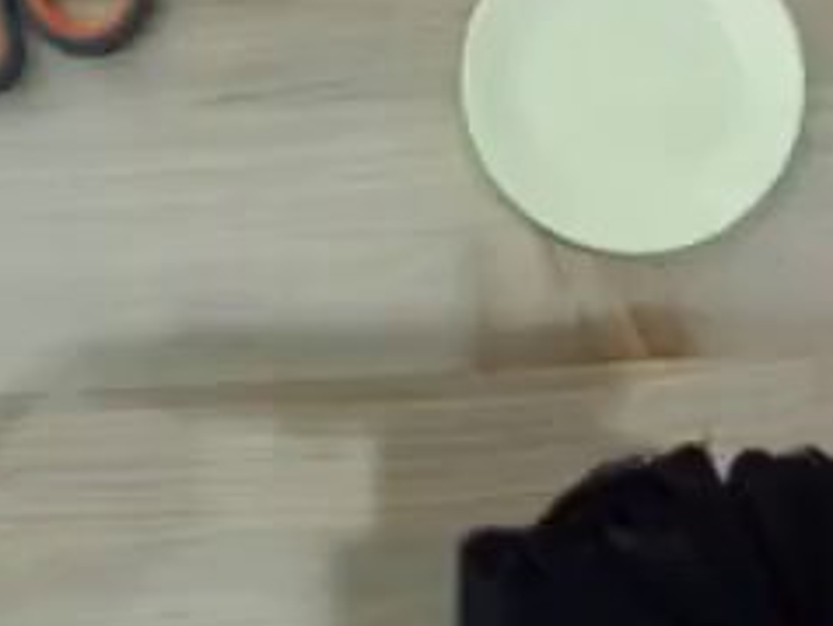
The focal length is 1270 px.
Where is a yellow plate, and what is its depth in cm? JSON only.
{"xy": [631, 43], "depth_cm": 42.8}
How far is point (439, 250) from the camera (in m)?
0.422
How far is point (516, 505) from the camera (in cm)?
41.9
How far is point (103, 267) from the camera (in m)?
0.413
